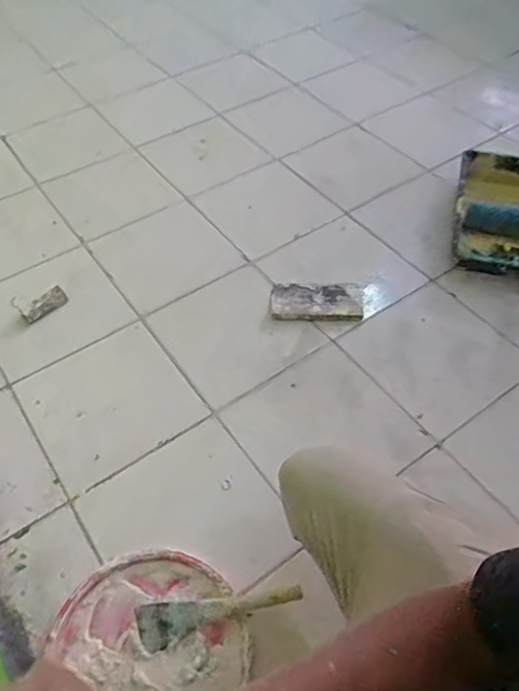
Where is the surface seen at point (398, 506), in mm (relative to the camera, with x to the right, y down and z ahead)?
(166, 193, 660)

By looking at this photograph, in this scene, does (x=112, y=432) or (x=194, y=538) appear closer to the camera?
(x=194, y=538)

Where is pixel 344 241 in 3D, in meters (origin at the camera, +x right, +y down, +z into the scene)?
(0.210, -0.257, 1.362)

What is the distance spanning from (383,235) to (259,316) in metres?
0.590

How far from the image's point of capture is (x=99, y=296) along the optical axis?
1236 mm

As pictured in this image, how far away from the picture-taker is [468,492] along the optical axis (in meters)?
0.963

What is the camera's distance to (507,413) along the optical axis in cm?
106.0

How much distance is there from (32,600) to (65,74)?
1.871 m

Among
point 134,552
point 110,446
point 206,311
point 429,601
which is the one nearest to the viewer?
point 429,601

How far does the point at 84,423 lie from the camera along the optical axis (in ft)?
3.465

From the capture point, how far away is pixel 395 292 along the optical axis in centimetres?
124.0

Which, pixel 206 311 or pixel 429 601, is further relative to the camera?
pixel 206 311

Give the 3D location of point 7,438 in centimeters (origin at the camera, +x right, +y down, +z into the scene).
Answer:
(-47.1, 17.5, 103.5)

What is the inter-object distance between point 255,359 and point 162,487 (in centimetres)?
33.5

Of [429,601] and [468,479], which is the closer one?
[429,601]

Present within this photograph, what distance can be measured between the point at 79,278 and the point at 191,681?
2.901ft

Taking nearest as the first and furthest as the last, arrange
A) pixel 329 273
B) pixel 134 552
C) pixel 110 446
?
pixel 134 552, pixel 110 446, pixel 329 273

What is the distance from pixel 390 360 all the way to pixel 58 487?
2.251 ft

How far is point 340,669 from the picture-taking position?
1.269 ft

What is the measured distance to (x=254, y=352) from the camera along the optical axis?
3.820 feet

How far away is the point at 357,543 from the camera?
2.157 ft

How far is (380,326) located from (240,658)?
2.274 feet

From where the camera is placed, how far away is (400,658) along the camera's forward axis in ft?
1.303
